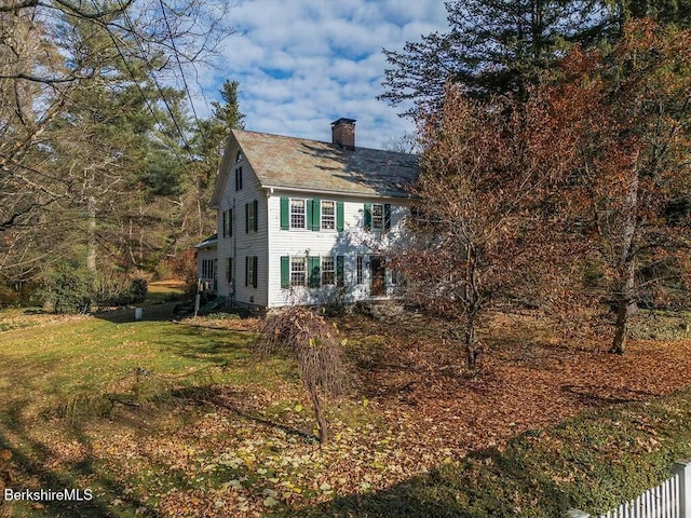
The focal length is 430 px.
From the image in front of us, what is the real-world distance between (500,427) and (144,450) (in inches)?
202

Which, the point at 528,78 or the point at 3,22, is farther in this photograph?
the point at 528,78

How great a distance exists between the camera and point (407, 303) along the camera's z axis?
31.3 feet

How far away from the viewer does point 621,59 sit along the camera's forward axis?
1164cm

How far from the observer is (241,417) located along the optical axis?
7.12 metres

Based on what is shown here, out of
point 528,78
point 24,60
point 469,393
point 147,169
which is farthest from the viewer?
point 147,169

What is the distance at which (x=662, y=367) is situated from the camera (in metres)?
10.1

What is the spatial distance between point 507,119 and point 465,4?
17.6ft

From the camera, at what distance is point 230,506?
4457mm

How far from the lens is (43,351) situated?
42.7 ft

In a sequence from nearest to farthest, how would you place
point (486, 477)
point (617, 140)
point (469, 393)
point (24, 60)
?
point (486, 477) → point (24, 60) → point (469, 393) → point (617, 140)

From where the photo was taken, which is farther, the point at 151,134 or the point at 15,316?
the point at 151,134

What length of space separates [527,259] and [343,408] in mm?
4200

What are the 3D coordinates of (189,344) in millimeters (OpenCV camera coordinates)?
(-4662, 2565, 12969)

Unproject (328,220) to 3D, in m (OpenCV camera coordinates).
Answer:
(-0.72, -1.64, 18.62)

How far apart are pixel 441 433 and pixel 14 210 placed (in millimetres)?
9574

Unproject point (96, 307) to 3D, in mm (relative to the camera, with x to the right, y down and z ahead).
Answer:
(-13296, 2567, 23188)

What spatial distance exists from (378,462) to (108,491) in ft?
10.2

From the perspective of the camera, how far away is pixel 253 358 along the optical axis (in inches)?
238

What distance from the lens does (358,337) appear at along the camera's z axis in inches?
539

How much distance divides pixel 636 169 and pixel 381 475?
387 inches

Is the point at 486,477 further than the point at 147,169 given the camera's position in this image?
No

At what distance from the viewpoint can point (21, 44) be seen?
6.48m
